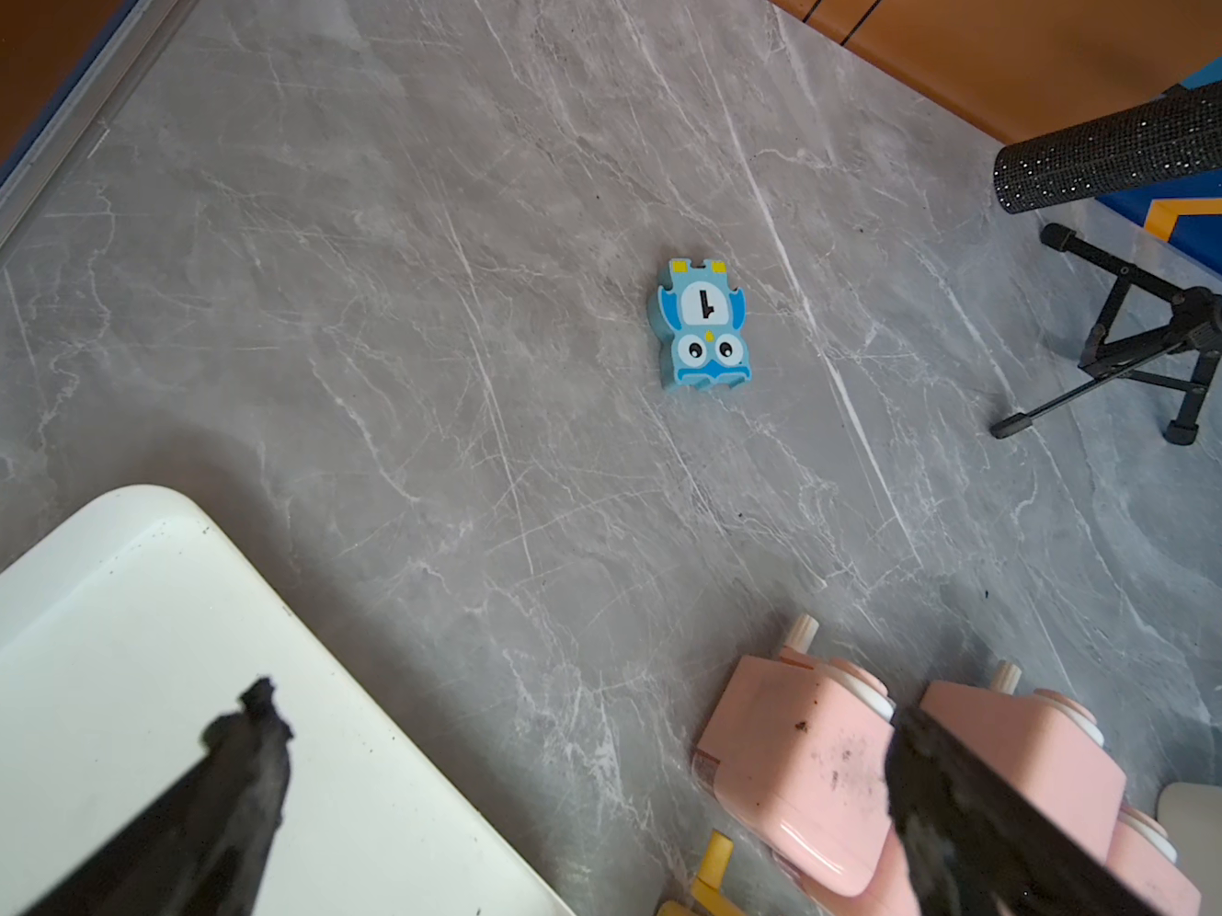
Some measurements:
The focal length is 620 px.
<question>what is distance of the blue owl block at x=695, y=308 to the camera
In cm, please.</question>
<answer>approximately 34.9 cm</answer>
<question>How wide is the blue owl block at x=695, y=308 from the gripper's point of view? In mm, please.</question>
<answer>approximately 53 mm</answer>
